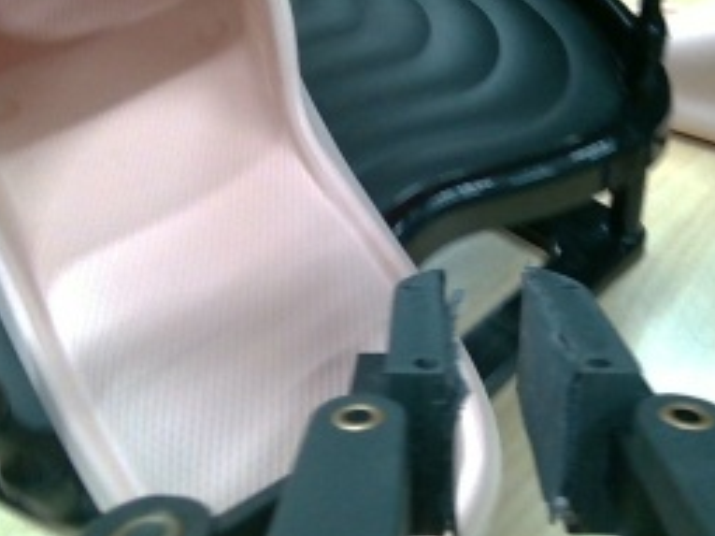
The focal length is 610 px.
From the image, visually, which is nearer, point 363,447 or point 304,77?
point 363,447

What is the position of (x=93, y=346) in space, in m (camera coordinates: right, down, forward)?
(-0.066, 0.020, 0.160)

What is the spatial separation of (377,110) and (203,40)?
0.219ft

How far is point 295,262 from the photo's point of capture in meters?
0.17

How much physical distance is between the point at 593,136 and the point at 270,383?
147mm

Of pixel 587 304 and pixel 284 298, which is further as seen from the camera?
pixel 284 298

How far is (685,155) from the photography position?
349 millimetres

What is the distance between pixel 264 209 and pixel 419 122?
3.12 inches

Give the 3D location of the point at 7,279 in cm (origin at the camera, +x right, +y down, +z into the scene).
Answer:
(-8.7, 0.3, 16.2)

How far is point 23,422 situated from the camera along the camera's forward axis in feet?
0.48

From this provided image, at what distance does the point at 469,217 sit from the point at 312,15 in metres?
0.12

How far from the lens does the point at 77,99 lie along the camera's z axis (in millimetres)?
184

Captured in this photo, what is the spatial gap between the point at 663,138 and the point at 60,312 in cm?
20.9

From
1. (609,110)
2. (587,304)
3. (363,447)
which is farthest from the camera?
(609,110)

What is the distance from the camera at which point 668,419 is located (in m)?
0.07

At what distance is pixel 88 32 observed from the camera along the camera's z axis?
0.19 metres

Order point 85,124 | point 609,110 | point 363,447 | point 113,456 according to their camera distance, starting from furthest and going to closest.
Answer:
point 609,110, point 85,124, point 113,456, point 363,447

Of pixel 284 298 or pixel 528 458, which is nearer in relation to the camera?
pixel 284 298

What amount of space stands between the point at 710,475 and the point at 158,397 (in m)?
0.13

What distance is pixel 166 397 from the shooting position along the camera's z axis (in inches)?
6.20

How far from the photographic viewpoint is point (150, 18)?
190mm

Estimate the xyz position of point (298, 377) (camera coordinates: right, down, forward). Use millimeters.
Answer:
(-15, 29, 160)

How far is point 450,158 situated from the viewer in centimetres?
21.5
